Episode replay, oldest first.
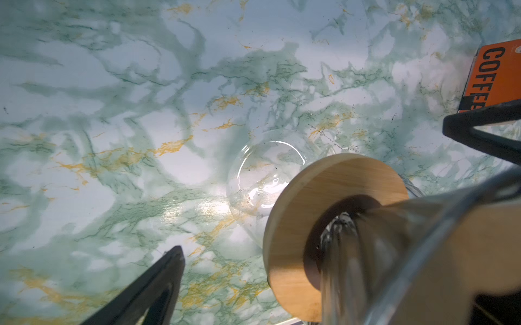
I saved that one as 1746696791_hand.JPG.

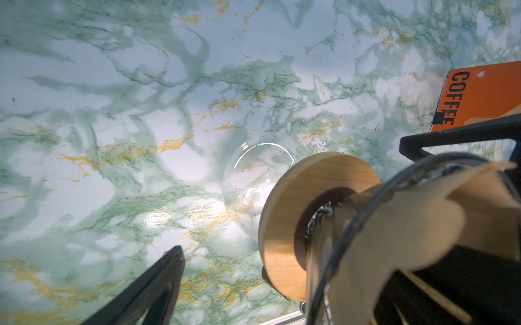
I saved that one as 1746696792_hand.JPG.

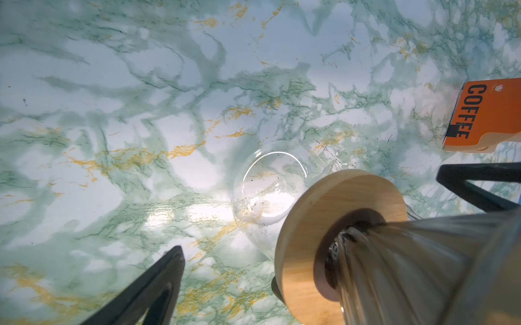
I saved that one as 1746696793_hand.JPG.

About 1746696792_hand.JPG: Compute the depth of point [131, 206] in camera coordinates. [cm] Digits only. 18.5
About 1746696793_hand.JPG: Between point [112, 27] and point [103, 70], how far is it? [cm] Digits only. 3.3
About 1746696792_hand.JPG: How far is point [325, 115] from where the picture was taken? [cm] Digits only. 25.3
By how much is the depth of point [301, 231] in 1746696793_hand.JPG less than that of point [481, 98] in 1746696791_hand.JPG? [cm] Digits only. 18.2
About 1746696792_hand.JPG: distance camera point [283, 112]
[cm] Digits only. 23.0
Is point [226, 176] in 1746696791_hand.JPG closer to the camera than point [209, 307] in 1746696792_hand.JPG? Yes
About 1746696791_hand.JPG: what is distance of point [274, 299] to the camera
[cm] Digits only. 25.4
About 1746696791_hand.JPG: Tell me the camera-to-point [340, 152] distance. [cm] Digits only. 24.6
